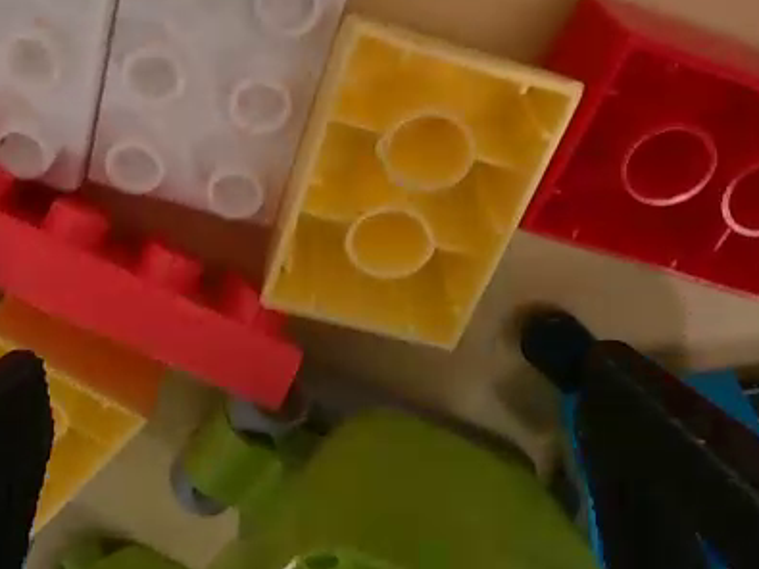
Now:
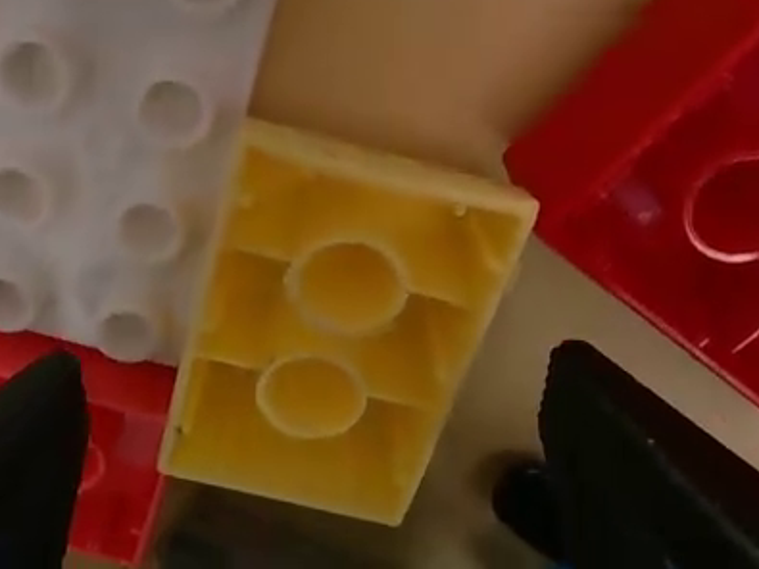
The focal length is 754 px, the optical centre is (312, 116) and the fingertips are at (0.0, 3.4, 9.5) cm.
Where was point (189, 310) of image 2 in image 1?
[298, 170]
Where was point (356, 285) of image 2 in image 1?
[431, 153]
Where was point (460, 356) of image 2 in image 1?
[512, 212]
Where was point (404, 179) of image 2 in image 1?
[480, 64]
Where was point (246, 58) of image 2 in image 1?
out of view
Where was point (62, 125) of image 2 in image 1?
[196, 18]
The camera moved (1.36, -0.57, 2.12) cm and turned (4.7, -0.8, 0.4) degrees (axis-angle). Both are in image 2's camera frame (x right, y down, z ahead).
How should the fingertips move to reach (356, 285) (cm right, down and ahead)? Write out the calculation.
Same point in image 1: (431, 153)
Lens distortion: small
With the camera's turn undone = (431, 153) rotated by (-4.7, 0.8, -0.4) degrees = (443, 215)
Disparity in x = 443 - 356 = 87 px
Pixels from centre = 443 - 312 = 131 px
Depth = (focal length × move right - pixels from centre × move ahead) / disparity = (754 × 1.36 - 131 × 2.12) / 87 = (1025.44 - 277.72) / 87 = 747.72 / 87 = 8.6 cm
Right of the camera = (x - centre x) × depth / focal length = (356 - 312) × 8.6 / 754 = 0.5 cm
Down from the camera = (y - centre y) × depth / focal length = (285 - 116) × 8.6 / 754 = 1.9 cm
Offset = (right, down, depth) - fingertips = (0.5, 1.9, 8.6) - (0.0, 3.4, 9.5) = (0.5, -1.5, -0.9) cm
Between the fingers? maybe
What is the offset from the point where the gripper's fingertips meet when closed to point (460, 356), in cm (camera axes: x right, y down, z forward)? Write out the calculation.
Same point in image 1: (512, 212)
Lens distortion: small
With the camera's turn undone = (512, 212) rotated by (-4.7, 0.8, -0.4) degrees = (527, 275)
Disparity in y = 275 - 356 = -81 px
Pixels from centre = 275 - 116 = 159 px
Depth = (focal length × move down - pixels from centre × move ahead) / disparity = (754 × (-0.57) - 159 × 2.12) / (-81) = (-429.78 - 337.08) / (-81) = -766.86 / (-81) = 9.5 cm
Right of the camera = (x - centre x) × depth / focal length = (460 - 312) × 9.5 / 754 = 1.9 cm
Down from the camera = (y - centre y) × depth / focal length = (356 - 116) × 9.5 / 754 = 3.0 cm
Offset = (right, down, depth) - fingertips = (1.9, 3.0, 9.5) - (0.0, 3.4, 9.5) = (1.9, -0.4, 0.0) cm
Between the fingers? yes
